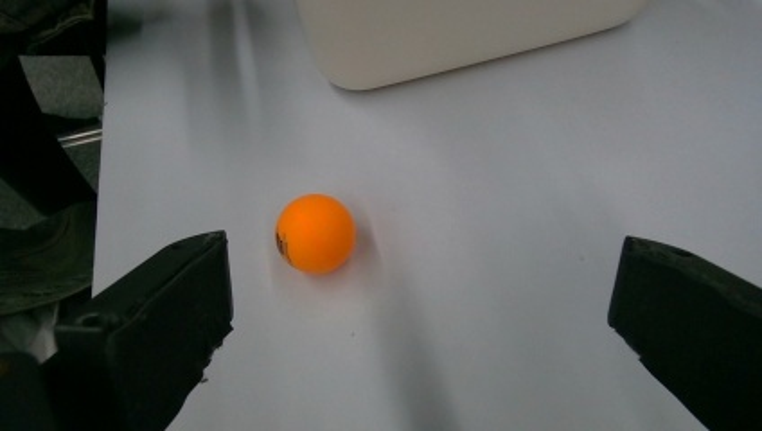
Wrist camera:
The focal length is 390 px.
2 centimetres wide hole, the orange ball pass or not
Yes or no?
no

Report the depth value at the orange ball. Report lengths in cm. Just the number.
18.5

